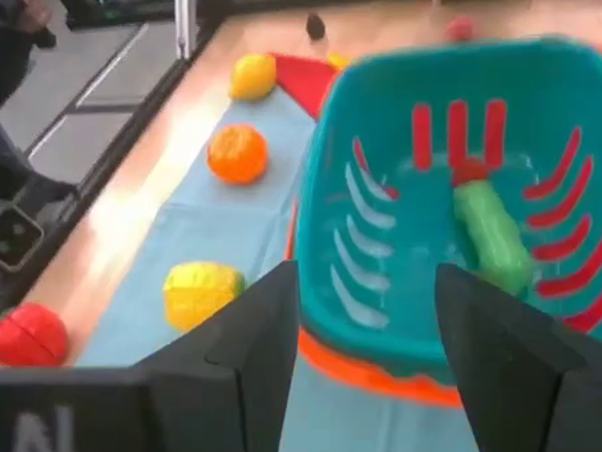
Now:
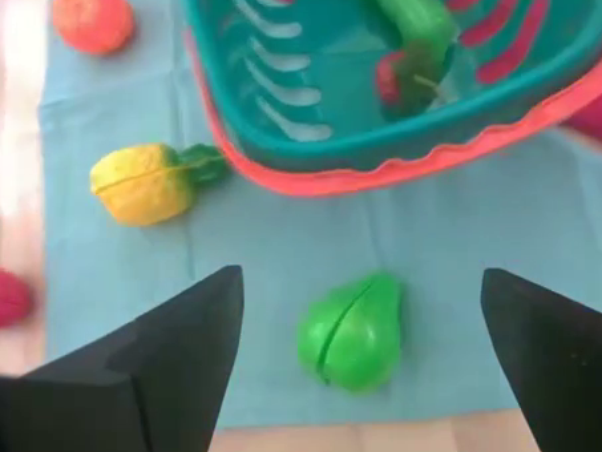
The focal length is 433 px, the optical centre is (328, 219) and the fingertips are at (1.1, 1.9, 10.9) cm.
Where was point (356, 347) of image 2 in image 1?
out of view
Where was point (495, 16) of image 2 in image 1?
[575, 277]
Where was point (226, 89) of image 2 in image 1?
[309, 250]
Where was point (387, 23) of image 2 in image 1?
[471, 246]
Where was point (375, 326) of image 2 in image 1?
out of view
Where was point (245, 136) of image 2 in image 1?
[303, 298]
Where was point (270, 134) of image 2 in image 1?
[325, 306]
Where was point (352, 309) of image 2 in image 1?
out of view
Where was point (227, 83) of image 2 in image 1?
[312, 245]
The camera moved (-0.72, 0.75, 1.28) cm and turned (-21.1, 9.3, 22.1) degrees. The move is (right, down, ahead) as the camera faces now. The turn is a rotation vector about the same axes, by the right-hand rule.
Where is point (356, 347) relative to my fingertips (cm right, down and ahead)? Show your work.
Match in image 1: out of view, so can't triangulate
Depth by eye ≈ 19.3 cm
Right of the camera = (x − centre x) × depth ÷ focal length = (356 − 328) × 19.3 ÷ 433 = 1.2 cm
Down from the camera = (y − centre y) × depth ÷ focal length = (347 − 219) × 19.3 ÷ 433 = 5.7 cm
Offset = (right, down, depth) − fingertips = (1.2, 5.7, 19.3) − (1.1, 1.9, 10.9) = (0.1, 3.8, 8.4) cm
Between the fingers? no
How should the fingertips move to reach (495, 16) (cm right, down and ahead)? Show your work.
Match in image 1: (575, 277)
Lens distortion: small
Without the rotation = (575, 277) rotated by (21.1, -9.3, -22.1) degrees = (474, 37)
Disparity in x = 474 − 495 = -21 px
Pixels from centre = 474 − 328 = 146 px
Depth = (focal length × move right − pixels from centre × move ahead) ÷ disparity = (433 × (-0.72) − 146 × 1.28) ÷ (-21) = (-311.76 − 186.88) ÷ (-21) = -498.64 ÷ (-21) = 23.7 cm
Right of the camera ≈ 9.3 cm
Down from the camera ≈ -11.3 cm
Offset = (right, down, depth) − fingertips = (9.3, -11.3, 23.7) − (1.1, 1.9, 10.9) = (8.2, -13.2, 12.8) cm
Between the fingers? no
